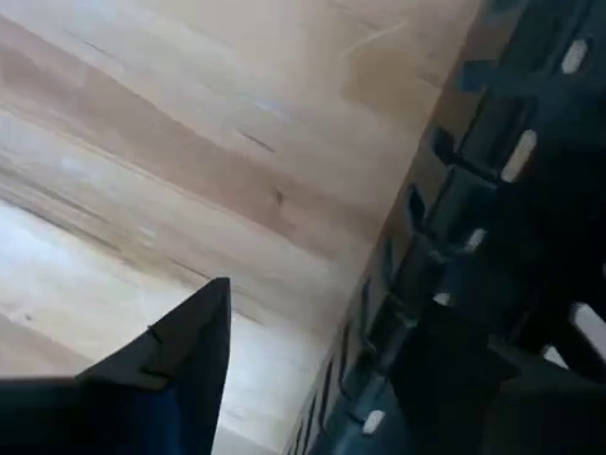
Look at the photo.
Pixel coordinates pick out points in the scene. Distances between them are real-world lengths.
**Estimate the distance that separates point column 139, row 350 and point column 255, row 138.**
roughly 0.073 m

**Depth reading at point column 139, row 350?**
roughly 0.063 m

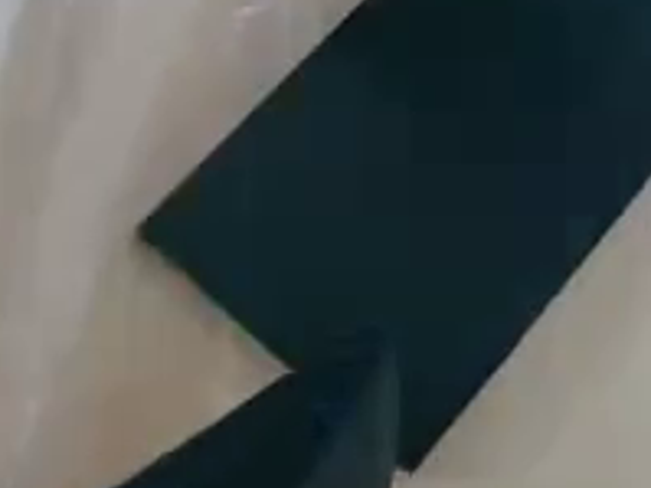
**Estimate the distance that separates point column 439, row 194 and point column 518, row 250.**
roughly 0.015 m

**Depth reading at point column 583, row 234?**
roughly 0.161 m

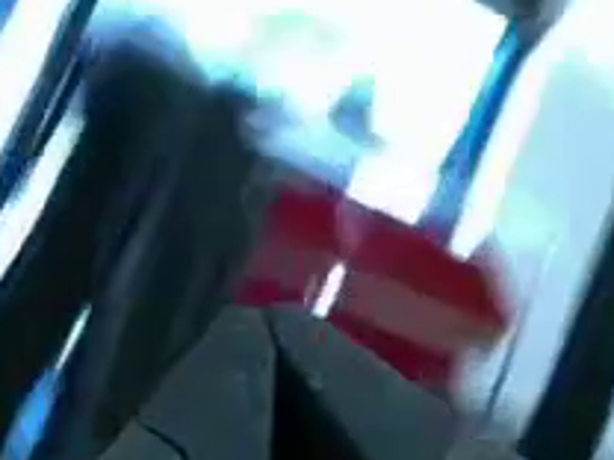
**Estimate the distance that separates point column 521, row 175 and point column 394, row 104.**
roughly 0.421 m

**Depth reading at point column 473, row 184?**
roughly 2.803 m

